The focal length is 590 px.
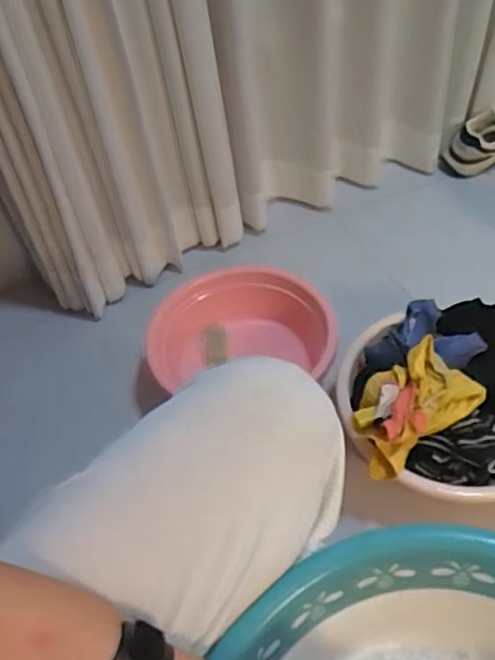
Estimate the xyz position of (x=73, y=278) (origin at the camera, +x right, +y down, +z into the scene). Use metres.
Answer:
(-0.334, -0.099, 1.136)

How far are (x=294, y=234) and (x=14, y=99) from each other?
609 millimetres

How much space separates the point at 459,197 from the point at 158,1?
0.79 metres

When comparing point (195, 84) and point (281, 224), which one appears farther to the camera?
point (281, 224)

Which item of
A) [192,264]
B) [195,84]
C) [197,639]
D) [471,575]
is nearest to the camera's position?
[197,639]

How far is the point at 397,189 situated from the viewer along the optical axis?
1350 mm

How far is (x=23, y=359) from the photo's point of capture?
1.17 m

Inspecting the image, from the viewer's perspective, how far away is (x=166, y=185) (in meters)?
1.13

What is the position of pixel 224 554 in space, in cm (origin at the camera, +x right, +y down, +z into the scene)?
(-1.5, 15.1, 40.3)

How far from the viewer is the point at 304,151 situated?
1197 millimetres

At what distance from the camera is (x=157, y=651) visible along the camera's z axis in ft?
1.19

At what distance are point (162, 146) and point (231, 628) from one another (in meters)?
0.86

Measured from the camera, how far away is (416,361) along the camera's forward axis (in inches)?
29.59

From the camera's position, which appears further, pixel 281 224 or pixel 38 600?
pixel 281 224

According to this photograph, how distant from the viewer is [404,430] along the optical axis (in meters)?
0.72

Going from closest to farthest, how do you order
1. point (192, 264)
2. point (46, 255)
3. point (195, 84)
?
point (195, 84), point (46, 255), point (192, 264)

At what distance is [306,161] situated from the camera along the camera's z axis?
121.5 cm

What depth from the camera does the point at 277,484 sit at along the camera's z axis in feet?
1.36

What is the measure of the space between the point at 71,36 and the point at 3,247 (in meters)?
0.42

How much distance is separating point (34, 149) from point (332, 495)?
0.81 metres

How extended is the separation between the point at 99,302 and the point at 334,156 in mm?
671

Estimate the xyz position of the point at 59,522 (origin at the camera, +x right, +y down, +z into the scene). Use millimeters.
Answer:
(-127, 130, 405)

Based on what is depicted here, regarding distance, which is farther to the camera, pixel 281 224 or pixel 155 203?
pixel 281 224
